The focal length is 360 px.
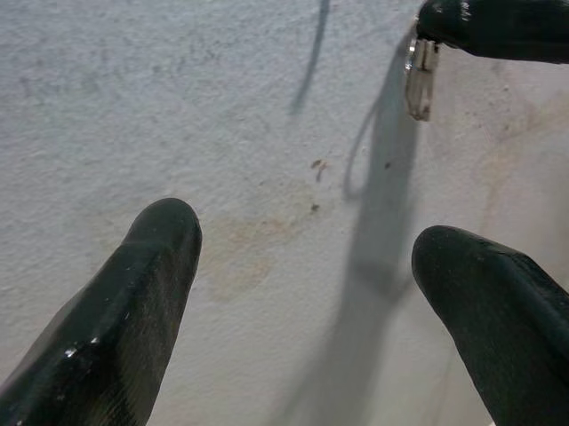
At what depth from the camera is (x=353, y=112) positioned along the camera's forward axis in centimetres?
18.0

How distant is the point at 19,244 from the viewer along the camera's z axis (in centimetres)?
13.3

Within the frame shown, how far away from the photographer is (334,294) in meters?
0.246

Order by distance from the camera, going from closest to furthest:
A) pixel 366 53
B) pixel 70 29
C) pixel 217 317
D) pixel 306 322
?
pixel 70 29, pixel 366 53, pixel 217 317, pixel 306 322

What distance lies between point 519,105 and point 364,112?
0.456 ft

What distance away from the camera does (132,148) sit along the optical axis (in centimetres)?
13.6

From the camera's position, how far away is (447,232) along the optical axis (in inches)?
3.70

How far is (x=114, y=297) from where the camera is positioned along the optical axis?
2.37 inches

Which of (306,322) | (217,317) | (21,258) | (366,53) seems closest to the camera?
(21,258)

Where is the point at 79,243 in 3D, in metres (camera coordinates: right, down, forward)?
(-0.082, 0.014, 0.143)

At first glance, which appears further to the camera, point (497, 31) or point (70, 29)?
point (497, 31)

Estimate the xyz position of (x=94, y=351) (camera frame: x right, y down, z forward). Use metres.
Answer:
(-0.029, 0.021, 0.053)

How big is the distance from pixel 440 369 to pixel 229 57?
1.347ft

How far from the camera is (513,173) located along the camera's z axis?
11.38 inches

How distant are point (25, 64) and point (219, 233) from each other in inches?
3.85

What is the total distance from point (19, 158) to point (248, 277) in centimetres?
11.7

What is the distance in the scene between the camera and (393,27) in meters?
0.168

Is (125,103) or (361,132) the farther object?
(361,132)

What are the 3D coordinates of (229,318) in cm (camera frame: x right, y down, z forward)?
(-3.2, 6.2, 20.6)

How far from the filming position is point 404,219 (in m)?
0.245

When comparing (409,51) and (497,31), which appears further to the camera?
(409,51)

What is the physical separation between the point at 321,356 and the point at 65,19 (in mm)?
253

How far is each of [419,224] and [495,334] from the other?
0.193 metres
